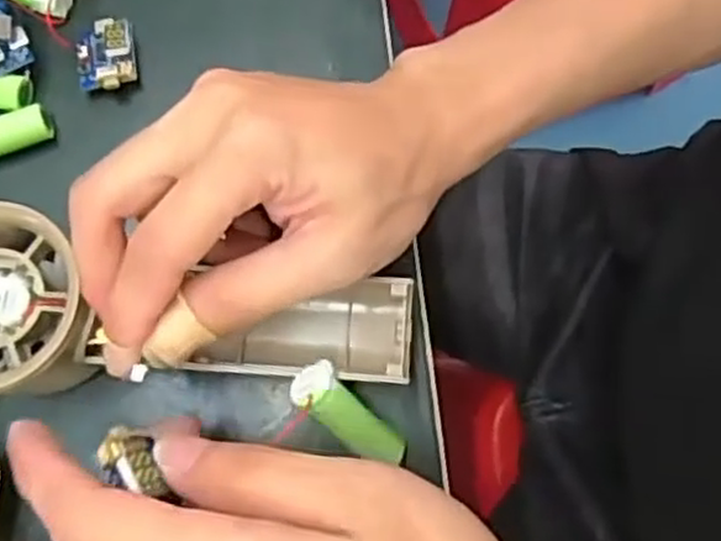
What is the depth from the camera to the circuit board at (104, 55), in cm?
32.4
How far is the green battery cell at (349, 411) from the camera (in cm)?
27.4
